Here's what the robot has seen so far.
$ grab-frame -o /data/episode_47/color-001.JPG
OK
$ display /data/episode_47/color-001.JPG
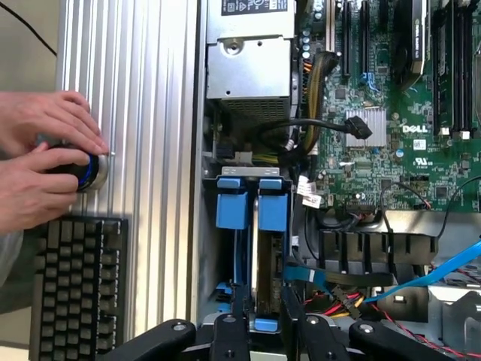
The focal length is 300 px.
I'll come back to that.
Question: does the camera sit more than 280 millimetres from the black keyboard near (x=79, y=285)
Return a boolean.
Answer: True

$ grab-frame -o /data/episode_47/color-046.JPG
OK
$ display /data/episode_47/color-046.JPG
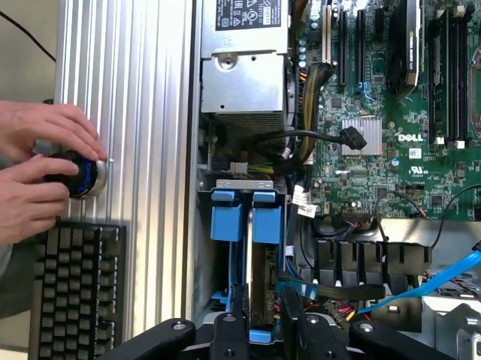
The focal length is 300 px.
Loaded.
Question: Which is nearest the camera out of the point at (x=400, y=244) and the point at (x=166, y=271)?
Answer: The point at (x=400, y=244).

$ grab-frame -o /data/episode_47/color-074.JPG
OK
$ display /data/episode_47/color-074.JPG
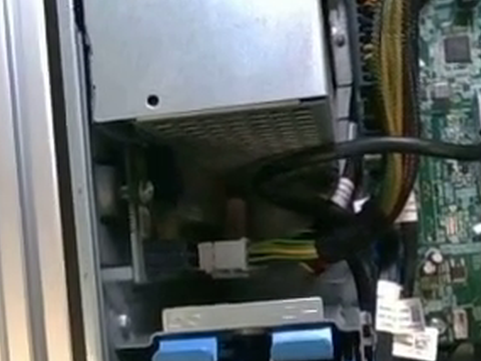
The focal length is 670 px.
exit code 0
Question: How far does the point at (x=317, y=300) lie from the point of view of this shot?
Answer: 176 millimetres.

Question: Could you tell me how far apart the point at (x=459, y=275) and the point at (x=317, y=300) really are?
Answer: 149 millimetres.

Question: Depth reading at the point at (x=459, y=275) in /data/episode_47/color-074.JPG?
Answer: 301 millimetres.

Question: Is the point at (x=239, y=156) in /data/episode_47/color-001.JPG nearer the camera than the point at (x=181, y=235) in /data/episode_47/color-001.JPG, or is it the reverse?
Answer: The point at (x=239, y=156) in /data/episode_47/color-001.JPG.

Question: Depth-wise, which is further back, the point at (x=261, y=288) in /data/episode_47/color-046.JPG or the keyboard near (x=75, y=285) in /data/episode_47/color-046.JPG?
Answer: The keyboard near (x=75, y=285) in /data/episode_47/color-046.JPG.

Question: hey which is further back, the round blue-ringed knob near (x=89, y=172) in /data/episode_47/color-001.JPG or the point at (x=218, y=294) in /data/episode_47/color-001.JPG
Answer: The round blue-ringed knob near (x=89, y=172) in /data/episode_47/color-001.JPG.

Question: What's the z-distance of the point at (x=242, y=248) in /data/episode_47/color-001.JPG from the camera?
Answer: 250 millimetres.

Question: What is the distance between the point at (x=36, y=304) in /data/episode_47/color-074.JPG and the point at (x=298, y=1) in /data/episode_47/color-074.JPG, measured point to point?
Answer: 248 millimetres.

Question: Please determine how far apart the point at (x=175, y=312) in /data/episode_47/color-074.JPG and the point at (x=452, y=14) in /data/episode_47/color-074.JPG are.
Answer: 213 millimetres.

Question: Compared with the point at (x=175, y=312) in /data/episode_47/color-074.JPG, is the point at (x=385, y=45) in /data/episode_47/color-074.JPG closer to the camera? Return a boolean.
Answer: False

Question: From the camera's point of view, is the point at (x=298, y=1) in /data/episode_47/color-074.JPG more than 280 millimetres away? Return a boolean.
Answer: False

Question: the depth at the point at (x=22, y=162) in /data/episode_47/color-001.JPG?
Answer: 327 millimetres.

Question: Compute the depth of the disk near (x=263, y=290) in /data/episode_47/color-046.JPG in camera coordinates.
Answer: 229 millimetres.

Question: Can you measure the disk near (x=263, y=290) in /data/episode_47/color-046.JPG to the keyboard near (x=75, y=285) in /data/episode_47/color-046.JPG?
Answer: 285 millimetres.

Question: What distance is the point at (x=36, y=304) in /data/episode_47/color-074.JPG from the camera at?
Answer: 360 millimetres.

